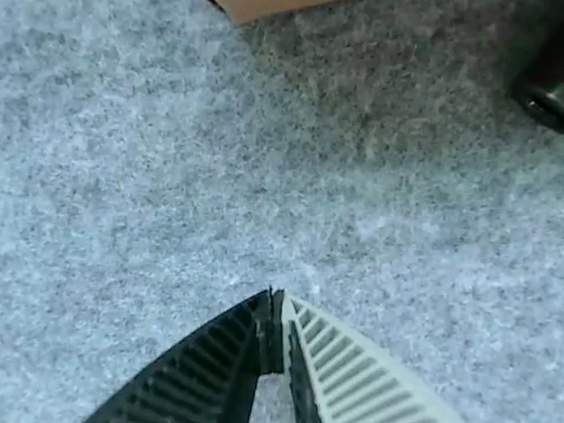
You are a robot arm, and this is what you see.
The point at 286,7 is farther from the camera than the point at 208,402 by 0.025 metres.
Between the point at 182,415 and the point at 196,158, the lens is nearest to the point at 182,415.
The camera is separated from the point at 427,398 by 0.086 metres.
The distance between the lens and the point at 248,347 is 0.107 metres.
The distance from the camera to the point at 186,237 is 0.128 metres.
A straight line from the point at 196,158 to the point at 248,347 would be 0.046 metres long.
The distance from the point at 427,398 to the point at 286,7 is 0.083 metres.
